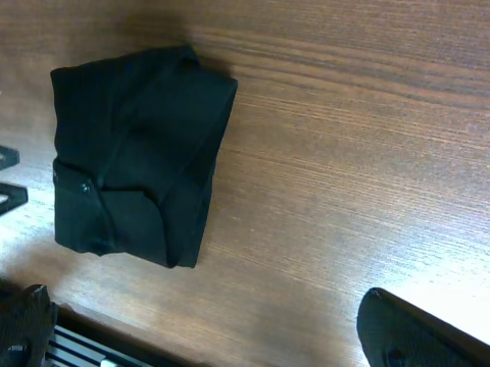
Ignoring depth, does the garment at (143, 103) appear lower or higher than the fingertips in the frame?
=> higher
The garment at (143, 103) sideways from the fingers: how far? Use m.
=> 0.056 to the left
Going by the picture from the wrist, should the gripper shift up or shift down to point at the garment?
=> up
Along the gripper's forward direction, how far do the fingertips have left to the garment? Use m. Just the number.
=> 0.223
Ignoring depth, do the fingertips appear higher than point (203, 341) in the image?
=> yes
